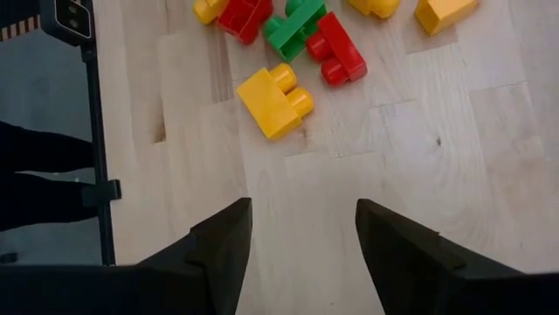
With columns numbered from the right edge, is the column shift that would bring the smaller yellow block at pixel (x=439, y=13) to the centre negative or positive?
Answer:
positive
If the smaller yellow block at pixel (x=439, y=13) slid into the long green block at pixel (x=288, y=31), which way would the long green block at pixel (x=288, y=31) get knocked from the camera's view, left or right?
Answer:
left
